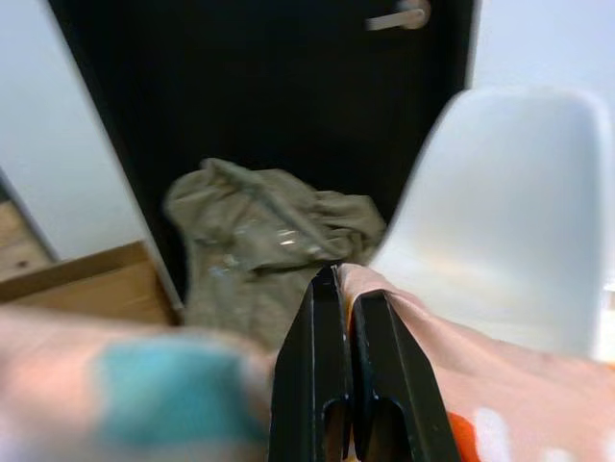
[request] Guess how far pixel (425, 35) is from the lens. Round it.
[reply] 0.84 meters
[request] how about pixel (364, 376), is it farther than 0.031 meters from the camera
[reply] yes
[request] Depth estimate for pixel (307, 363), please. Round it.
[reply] 0.07 meters
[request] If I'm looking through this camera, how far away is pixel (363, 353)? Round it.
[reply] 0.08 meters
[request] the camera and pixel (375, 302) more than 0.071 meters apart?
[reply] yes
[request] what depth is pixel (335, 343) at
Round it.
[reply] 0.08 meters
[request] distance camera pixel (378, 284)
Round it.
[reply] 0.10 meters
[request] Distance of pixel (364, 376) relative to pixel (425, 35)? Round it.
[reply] 0.91 meters
